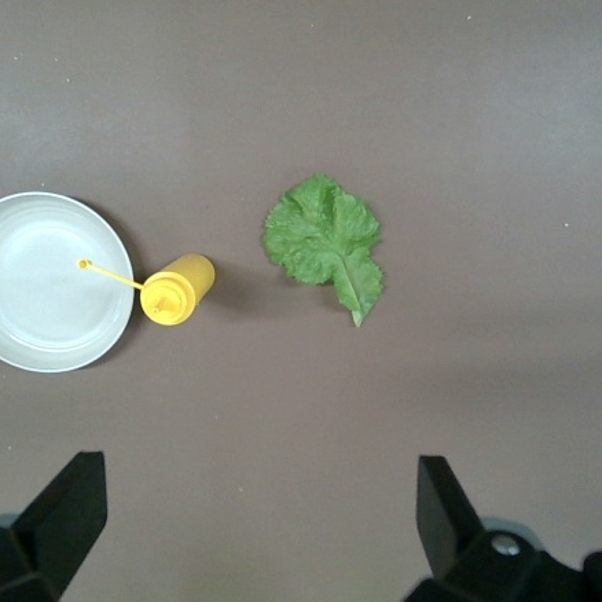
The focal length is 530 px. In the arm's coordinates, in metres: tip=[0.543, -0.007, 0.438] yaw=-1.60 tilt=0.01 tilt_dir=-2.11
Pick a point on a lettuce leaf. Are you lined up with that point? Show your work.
Lettuce leaf: pixel (320, 230)
Spot straight below the gripper: (286, 281)
Gap right in the image ~ 0.038 m
Gap up in the image ~ 0.057 m
Image right, in the arm's axes = (cos(yaw), sin(yaw)) = (cos(-1.60), sin(-1.60)) = (-0.029, -1.000)
Image up, in the arm's axes = (-sin(yaw), cos(yaw)) = (1.000, -0.029)
Move = gap right * image right + gap up * image up = 0.038 * (-0.029, -1.000) + 0.057 * (1.000, -0.029) = (0.056, -0.040) m
New position = tip + move = (0.543, -0.007) + (0.056, -0.040) = (0.599, -0.047) m
Distance to move = sqrt(0.056**2 + (-0.040)**2) = 0.069 m
Lined up (within 0.02 m)? 0.069 >= 0.02, so no
